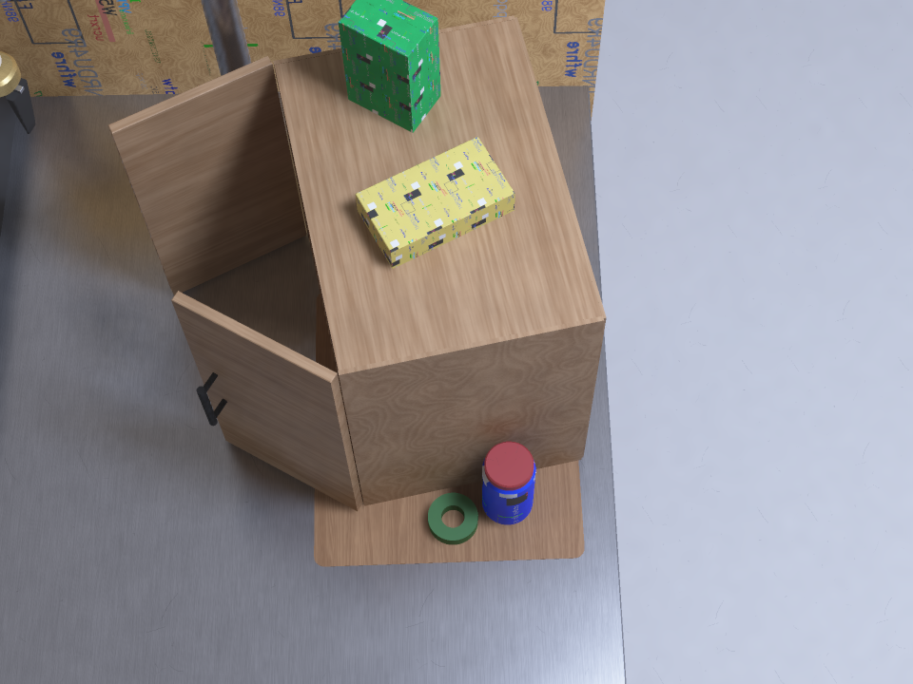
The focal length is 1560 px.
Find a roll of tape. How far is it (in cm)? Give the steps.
Location: (459, 531)
Edge pixels: (453, 493), (453, 544)
Span in the image = 544 - 493 = 51 px
Real span ≈ 7.1 cm
Distance = focal length × real span / span in the image = 1560 × 7.1 / 51 = 217.2 cm
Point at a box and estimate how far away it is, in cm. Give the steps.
Location: (391, 60)
Edge pixels: (344, 68), (438, 64)
Span in the image = √((438 - 344)² + (68 - 64)²) = 94 px
Real span ≈ 11.2 cm
Distance = focal length × real span / span in the image = 1560 × 11.2 / 94 = 185.9 cm
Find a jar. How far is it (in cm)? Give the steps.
Location: (508, 483)
Edge pixels: (482, 483), (534, 483)
Span in the image = 534 - 482 = 52 px
Real span ≈ 6.6 cm
Distance = focal length × real span / span in the image = 1560 × 6.6 / 52 = 198.0 cm
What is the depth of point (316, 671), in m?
2.04
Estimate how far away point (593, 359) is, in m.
1.86
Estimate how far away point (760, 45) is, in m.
3.56
